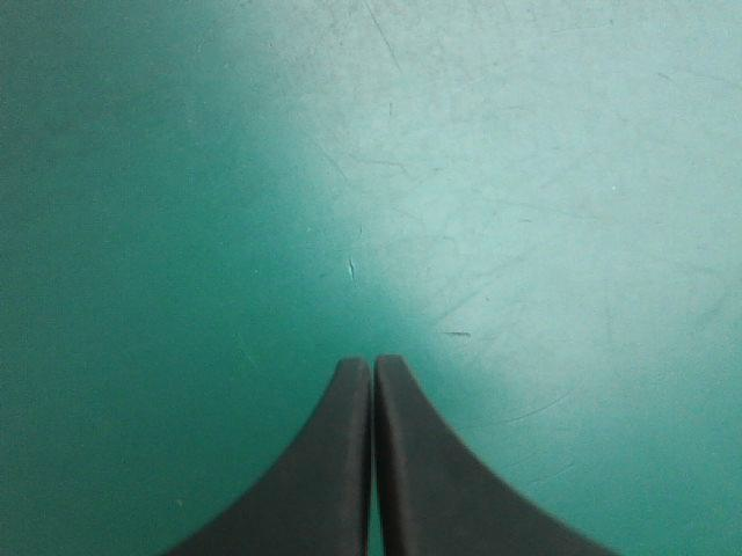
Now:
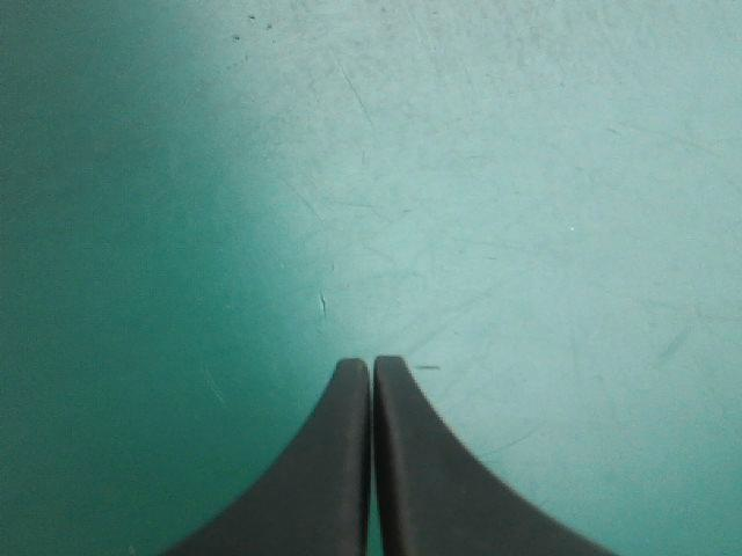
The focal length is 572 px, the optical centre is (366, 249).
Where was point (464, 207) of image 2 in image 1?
[499, 165]
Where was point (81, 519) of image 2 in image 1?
[123, 476]
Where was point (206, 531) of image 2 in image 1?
on the gripper
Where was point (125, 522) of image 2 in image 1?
[165, 479]
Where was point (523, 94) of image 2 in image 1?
[568, 34]
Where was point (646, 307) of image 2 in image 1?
[687, 272]
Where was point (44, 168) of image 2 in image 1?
[54, 123]
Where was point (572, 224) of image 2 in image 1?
[614, 182]
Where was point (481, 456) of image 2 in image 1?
[510, 421]
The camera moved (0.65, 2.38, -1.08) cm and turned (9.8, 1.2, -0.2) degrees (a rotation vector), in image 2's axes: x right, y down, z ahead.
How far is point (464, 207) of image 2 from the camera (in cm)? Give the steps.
Match in image 1: (499, 165)
Lens distortion: small
With the camera's turn undone = (499, 165) rotated by (-9.8, -1.2, 0.2) degrees = (485, 264)
Parallax in y = 264 − 207 = 57 px
Pixels from centre = 264 − 249 = 15 px
Depth = (focal length × move down − pixels from centre × move ahead) / parallax = (572 × 2.38 − 15 × (-1.08)) / 57 = (1361.36 − (-16.2)) / 57 = 1377.56 / 57 = 24.2 cm
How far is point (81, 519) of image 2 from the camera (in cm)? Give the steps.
Match in image 1: (123, 476)
Lens distortion: small
With the camera's turn undone = (123, 476) rotated by (-9.8, -1.2, 0.2) degrees = (85, 601)
Parallax in y = 601 − 519 = 82 px
Pixels from centre = 601 − 249 = 352 px
Depth = (focal length × move down − pixels from centre × move ahead) / parallax = (572 × 2.38 − 352 × (-1.08)) / 82 = (1361.36 − (-380.16)) / 82 = 1741.52 / 82 = 21.2 cm
